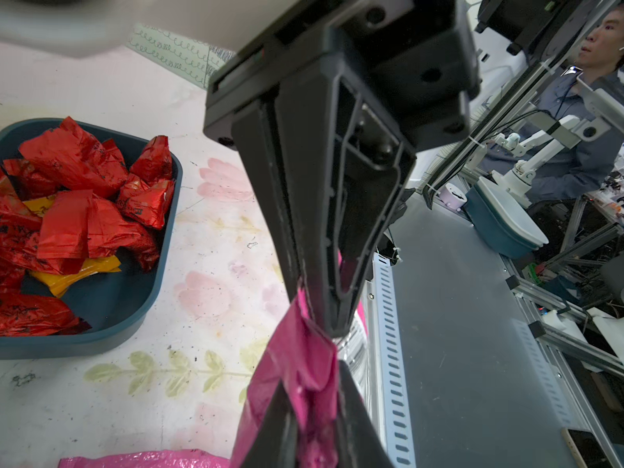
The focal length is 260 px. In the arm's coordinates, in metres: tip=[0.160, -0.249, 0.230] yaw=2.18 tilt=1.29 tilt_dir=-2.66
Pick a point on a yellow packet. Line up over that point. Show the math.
Yellow packet: at (59, 283)
Where the gripper would land: (218, 460)
Gap right in the image ≈ -0.176 m
Gap up in the image ≈ 0.106 m
Image right, in the arm's axes = (cos(yaw), sin(yaw)) = (cos(2.18), sin(2.18)) = (-0.572, 0.820)
Image up, in the arm's axes = (-sin(yaw), cos(yaw)) = (-0.820, -0.572)
Move = gap right × image right + gap up × image up = -0.176 × (-0.572, 0.820) + 0.106 × (-0.820, -0.572) = (0.014, -0.205) m
New position = tip + move = (0.160, -0.249) + (0.014, -0.205) = (0.174, -0.454) m
Distance to move = √(0.014² + (-0.205)²) = 0.205 m
Lined up to begin with (within 0.02 m)? 0.205 ≥ 0.02, so no
